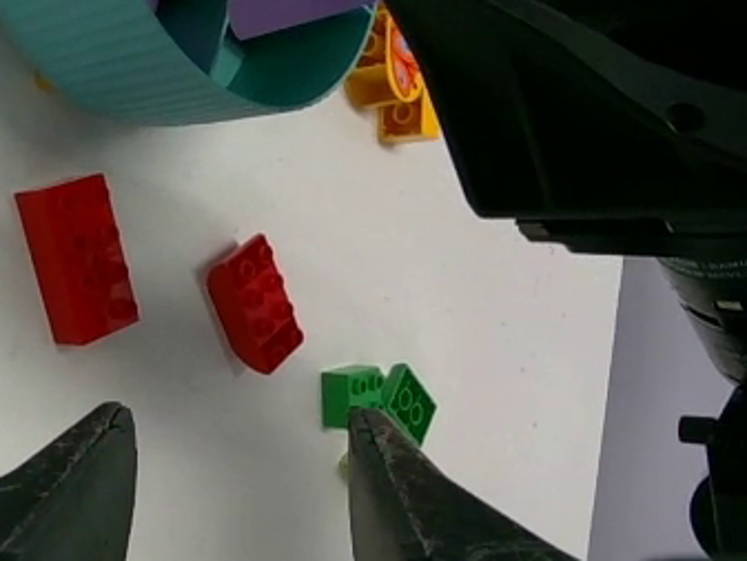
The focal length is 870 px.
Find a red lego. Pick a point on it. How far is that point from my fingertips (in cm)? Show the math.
Where the fingertips would meet: at (240, 425), depth ≈ 14.9 cm
Red lego: at (69, 220), depth ≈ 34.0 cm
Ahead = object depth - fingertip depth = 34.0 - 14.9 = 19.1 cm
Right of the fingertips ≈ -7.3 cm
Down from the fingertips ≈ -5.8 cm
Straight-line distance = √(ahead² + right² + down²) = √(19.1² + (-7.3)² + (-5.8)²) = 21.3 cm
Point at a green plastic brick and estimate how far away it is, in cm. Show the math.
Position in the image: (349, 386)
Edge pixels: (322, 398), (382, 398)
Span in the image = 382 - 322 = 60 px
Real span ≈ 3.5 cm
Distance = focal length × real span / span in the image = 870 × 3.5 / 60 = 50.8 cm
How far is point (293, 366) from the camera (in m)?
0.476
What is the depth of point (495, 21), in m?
0.202
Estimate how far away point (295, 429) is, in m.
0.479
